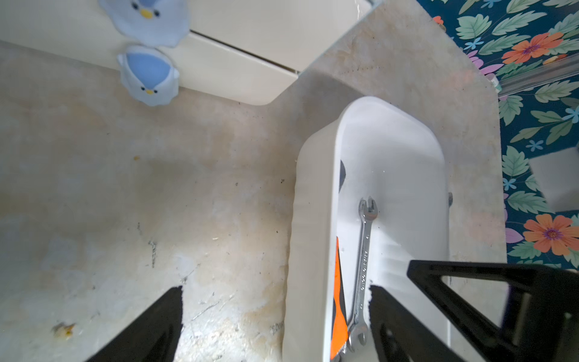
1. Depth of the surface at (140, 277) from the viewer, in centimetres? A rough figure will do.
The range from the camera to the surface at (140, 277) is 13 cm.
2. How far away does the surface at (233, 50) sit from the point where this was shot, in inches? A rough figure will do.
The range from the camera to the surface at (233, 50) is 4 in.
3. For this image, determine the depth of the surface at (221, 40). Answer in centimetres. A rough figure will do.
The surface at (221, 40) sits 10 cm from the camera.
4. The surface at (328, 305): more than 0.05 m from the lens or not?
yes
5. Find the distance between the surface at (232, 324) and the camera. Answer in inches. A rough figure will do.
In camera coordinates, the surface at (232, 324) has a depth of 6 in.
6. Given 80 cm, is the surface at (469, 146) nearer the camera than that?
yes
